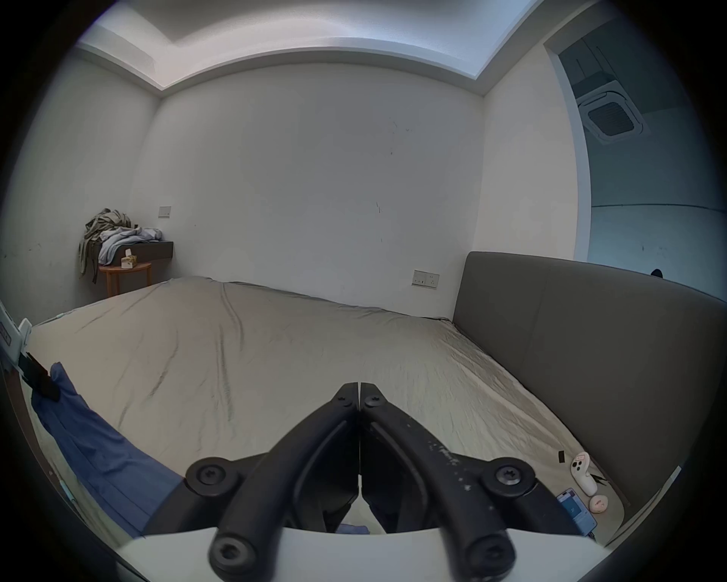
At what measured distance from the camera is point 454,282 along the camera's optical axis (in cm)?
137.6

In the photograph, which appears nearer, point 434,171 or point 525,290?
point 525,290

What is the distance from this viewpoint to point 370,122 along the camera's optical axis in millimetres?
1165

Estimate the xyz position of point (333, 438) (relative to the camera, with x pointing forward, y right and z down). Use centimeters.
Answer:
(6.5, -1.1, 5.3)

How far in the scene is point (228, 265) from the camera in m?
1.34

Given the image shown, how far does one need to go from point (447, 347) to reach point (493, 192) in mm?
1001

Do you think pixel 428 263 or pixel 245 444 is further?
pixel 428 263

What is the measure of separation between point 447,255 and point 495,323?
1.993 ft

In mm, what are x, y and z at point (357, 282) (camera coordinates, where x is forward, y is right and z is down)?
(1382, -43, -57)

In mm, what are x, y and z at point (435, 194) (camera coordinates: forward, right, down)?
(1269, 468, -640)

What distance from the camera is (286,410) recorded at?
0.43 metres

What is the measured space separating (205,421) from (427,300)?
1348 millimetres

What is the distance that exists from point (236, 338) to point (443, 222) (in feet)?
4.34

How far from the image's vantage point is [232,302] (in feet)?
3.29

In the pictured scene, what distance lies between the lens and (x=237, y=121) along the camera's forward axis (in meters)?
1.11

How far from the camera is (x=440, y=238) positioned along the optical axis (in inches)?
52.22

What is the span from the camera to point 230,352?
58.8cm

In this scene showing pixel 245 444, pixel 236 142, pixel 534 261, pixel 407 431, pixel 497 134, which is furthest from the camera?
pixel 236 142

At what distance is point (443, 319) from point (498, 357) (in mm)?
612

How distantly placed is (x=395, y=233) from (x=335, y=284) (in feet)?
1.65

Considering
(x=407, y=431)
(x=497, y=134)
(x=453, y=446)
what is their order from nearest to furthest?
(x=407, y=431)
(x=453, y=446)
(x=497, y=134)

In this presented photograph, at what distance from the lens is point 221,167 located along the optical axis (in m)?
1.19
